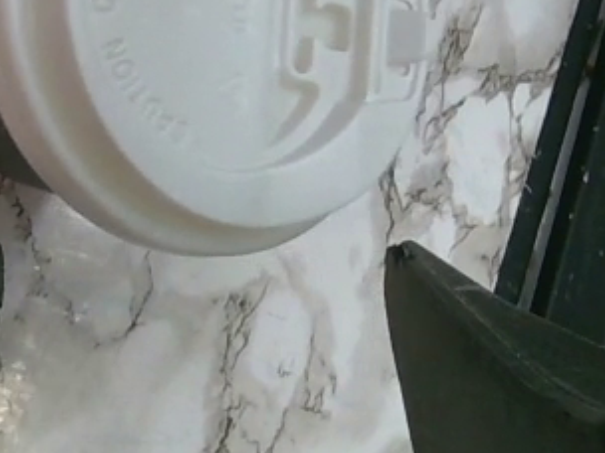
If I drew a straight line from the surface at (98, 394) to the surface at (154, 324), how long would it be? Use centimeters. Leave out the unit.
2.8
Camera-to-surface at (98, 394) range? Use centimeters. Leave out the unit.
24.3
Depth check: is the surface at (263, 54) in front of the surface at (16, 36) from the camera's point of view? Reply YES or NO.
NO
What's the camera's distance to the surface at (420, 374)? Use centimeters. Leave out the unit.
13.1
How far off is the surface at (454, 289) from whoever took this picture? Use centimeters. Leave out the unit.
12.1
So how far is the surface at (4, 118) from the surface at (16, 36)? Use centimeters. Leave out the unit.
1.5
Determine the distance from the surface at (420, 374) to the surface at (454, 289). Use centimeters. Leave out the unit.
1.8
